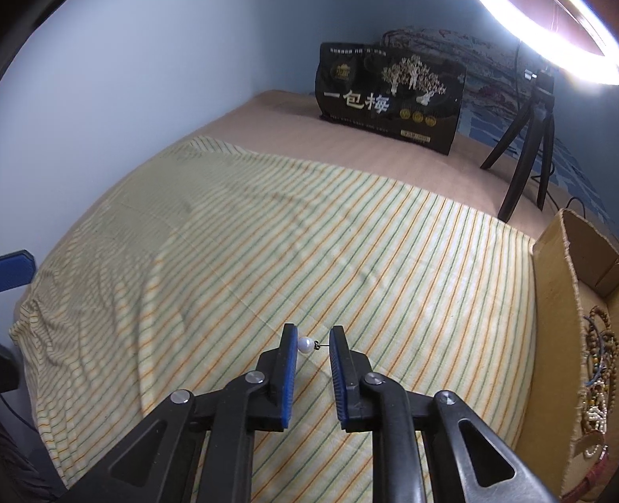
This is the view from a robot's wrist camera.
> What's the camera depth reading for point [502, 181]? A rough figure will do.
Point [502, 181] sits about 0.27 m away.
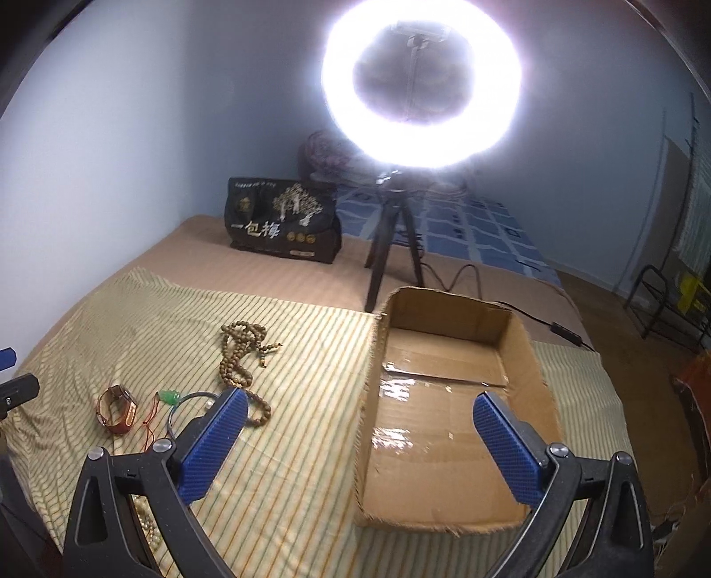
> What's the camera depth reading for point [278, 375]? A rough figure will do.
Point [278, 375] sits about 0.29 m away.
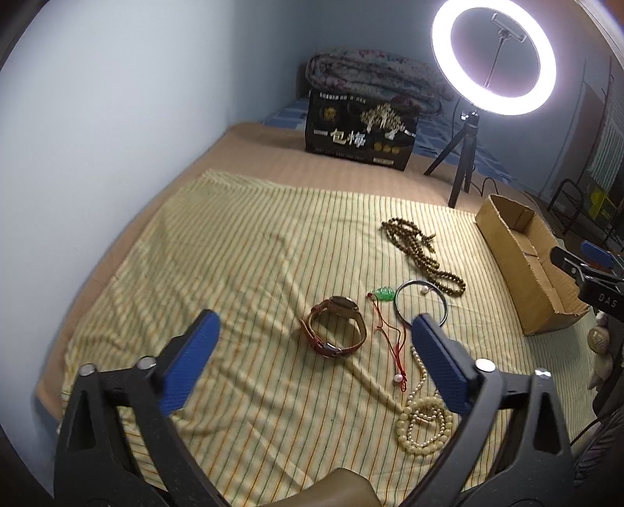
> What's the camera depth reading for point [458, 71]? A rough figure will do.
Point [458, 71] sits about 0.29 m away.
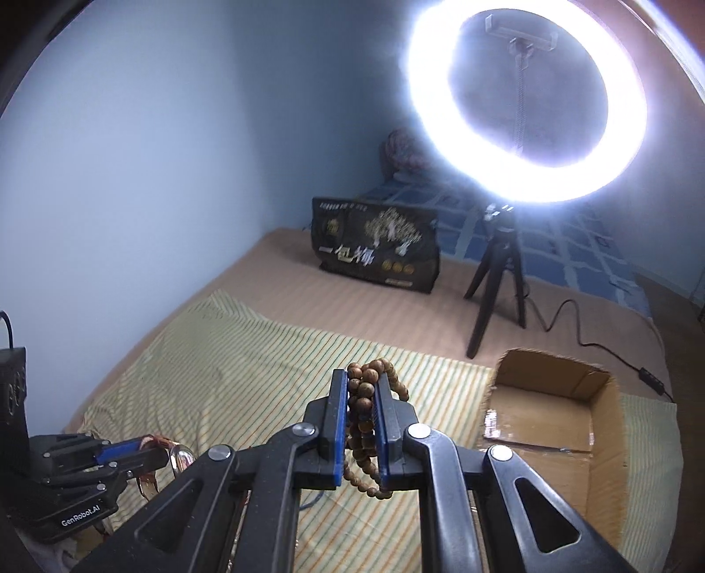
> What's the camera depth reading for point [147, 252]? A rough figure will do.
Point [147, 252] sits about 0.41 m away.
